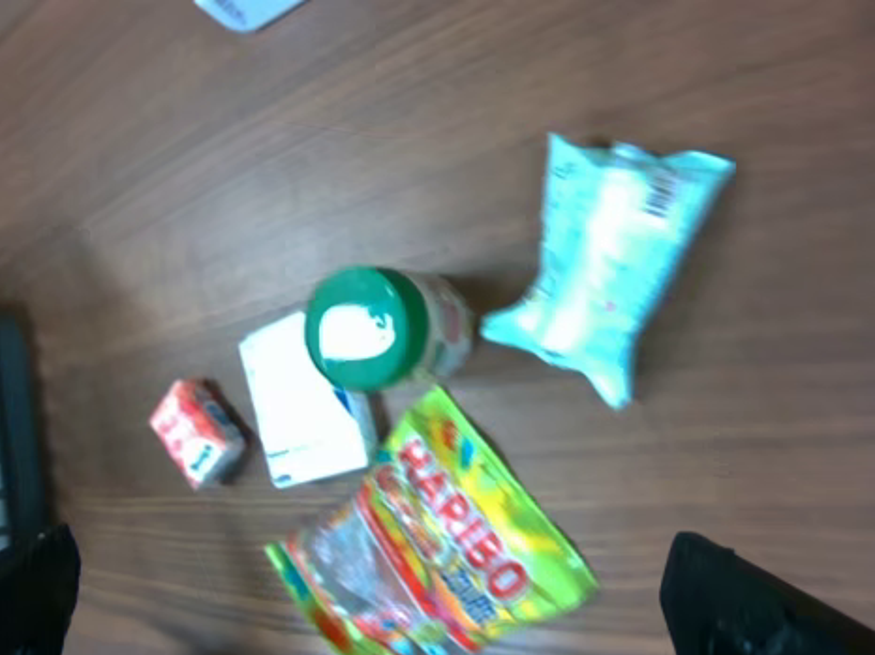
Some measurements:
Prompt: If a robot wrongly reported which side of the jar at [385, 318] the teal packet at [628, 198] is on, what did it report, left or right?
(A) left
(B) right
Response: (A)

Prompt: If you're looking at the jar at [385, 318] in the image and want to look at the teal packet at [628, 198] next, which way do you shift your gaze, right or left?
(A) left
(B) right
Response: (B)

